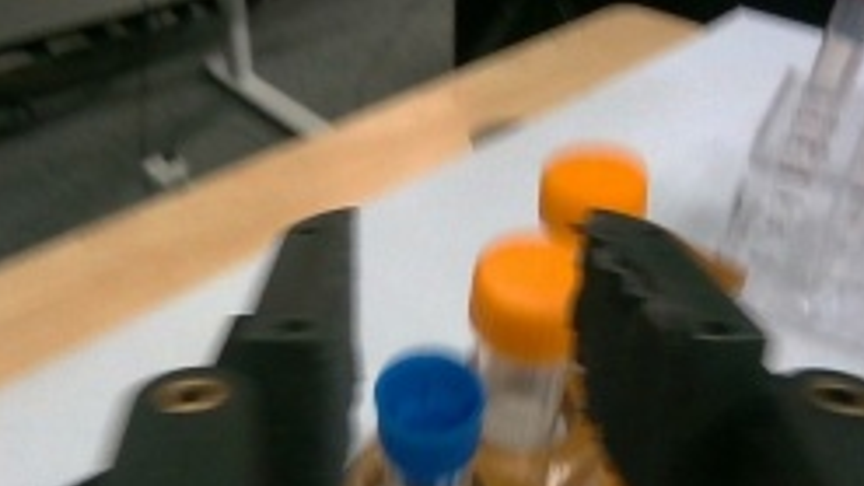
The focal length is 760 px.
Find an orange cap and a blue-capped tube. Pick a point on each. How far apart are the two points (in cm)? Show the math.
Orange cap: pixel (526, 281), depth ≈ 12.4 cm
Blue-capped tube: pixel (432, 396), depth ≈ 10.8 cm
Offset across the image ≈ 2.3 cm
Depth offset = 12.4 − 10.8 = 1.6 cm
Distance = √(offset across the image² + depth offset²) = √(2.3² + 1.6²) = 2.8 cm
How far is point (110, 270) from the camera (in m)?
0.355
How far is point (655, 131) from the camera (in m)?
0.423
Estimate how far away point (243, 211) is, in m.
0.394
